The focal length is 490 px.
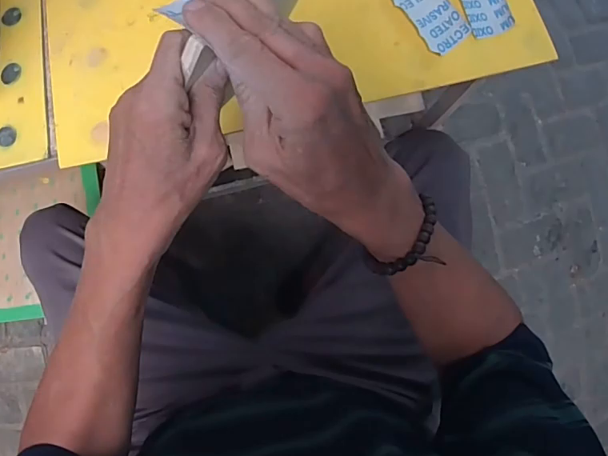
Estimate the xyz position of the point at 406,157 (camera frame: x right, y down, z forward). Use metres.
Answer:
(0.127, -0.081, 0.594)

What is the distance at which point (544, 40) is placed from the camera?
0.522m

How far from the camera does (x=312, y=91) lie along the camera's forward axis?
0.236 m

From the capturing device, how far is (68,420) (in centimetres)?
29.9

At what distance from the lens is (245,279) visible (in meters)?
1.026

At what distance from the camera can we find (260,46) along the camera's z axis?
245 mm

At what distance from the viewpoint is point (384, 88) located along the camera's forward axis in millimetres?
505

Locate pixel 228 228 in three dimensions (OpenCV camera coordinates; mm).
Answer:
(-164, 0, 1064)

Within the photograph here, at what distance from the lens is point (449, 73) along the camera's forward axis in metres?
0.509

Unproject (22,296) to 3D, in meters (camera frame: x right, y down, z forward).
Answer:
(-0.494, 0.141, 0.781)

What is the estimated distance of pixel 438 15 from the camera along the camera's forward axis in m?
0.516

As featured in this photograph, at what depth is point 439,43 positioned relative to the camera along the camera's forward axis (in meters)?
0.511
